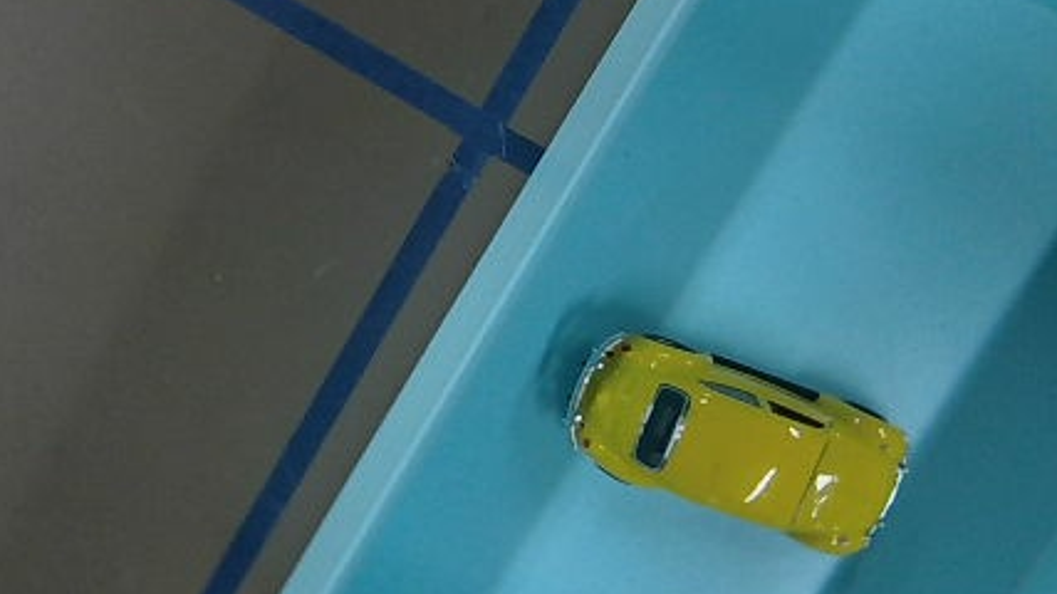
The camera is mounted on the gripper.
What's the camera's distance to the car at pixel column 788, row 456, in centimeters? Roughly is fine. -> 34
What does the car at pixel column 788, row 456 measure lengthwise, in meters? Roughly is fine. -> 0.11
